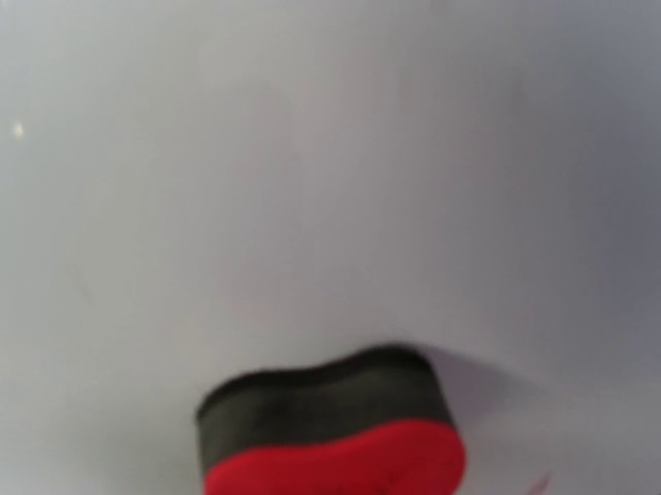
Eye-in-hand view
Question: How far is it from the surface at 156,161 over to the eraser at pixel 331,437?
a) 3.2 in
b) 1.7 in
c) 6.0 in
Answer: b

Question: If I'm looking through this camera, how far away is the surface at 368,372?
a) 1.4 in
b) 3.2 in
c) 2.1 in
Answer: b

Question: Say how far the surface at 73,372 is from the surface at 69,433.
Answer: 0.6 in

Question: Depth reading at the eraser at pixel 331,437?
a) 5.4 in
b) 1.4 in
c) 2.7 in
Answer: c

